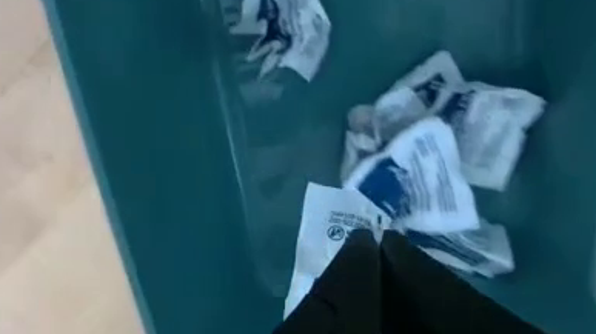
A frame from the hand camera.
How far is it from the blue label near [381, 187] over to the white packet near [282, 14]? About 3 inches
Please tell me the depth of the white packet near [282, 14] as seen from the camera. About 7 inches
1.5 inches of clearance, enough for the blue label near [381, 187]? Yes
